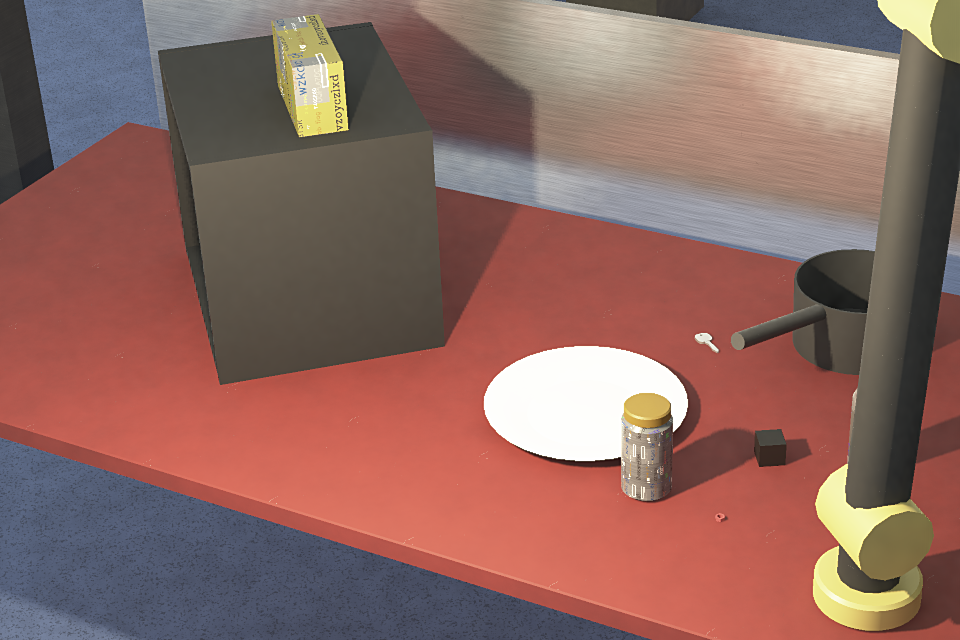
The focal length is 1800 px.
Q: Measure the box @ (x=310, y=75) to the jar @ (x=646, y=446), straight line.
(A) 0.3 meters (B) 1.0 meters (C) 0.6 meters (D) 0.4 meters
A: C
Q: How far from the camera would you say the spot at pixel (x=870, y=527) is?
(A) 0.5 meters (B) 1.9 meters (C) 3.6 meters (D) 1.0 meters
A: B
Q: the camera and the box @ (x=310, y=75) more than 4.8 meters apart?
(A) No (B) Yes
A: A
Q: What's the distance from my viewpoint to the plate @ (x=575, y=400)?
(A) 4.5 meters (B) 2.3 meters
A: B
Q: dist the block @ (x=770, y=448) to the spot at pixel (x=921, y=157)?
(A) 0.6 meters (B) 0.1 meters (C) 0.3 meters (D) 1.2 meters
A: A
